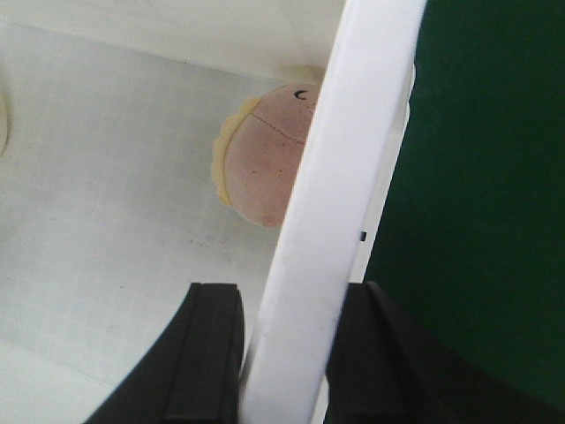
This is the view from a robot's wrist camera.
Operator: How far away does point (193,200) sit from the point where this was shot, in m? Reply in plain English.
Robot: Along the camera's viewing axis, point (193,200) is 0.342 m out.
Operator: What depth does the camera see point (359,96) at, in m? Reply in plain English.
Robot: From where the picture was taken, point (359,96) is about 0.092 m away.
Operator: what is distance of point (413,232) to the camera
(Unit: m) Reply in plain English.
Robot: The estimated depth of point (413,232) from the camera is 0.332 m.
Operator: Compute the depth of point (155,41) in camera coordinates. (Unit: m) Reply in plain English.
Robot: Point (155,41) has a depth from the camera of 0.318 m.
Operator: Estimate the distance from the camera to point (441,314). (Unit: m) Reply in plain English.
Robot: The camera depth at point (441,314) is 0.322 m.
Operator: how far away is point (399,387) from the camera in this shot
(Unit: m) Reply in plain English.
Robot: Along the camera's viewing axis, point (399,387) is 0.079 m out.
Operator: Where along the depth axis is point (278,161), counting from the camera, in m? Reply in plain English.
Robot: The z-distance from the camera to point (278,161) is 0.264 m.
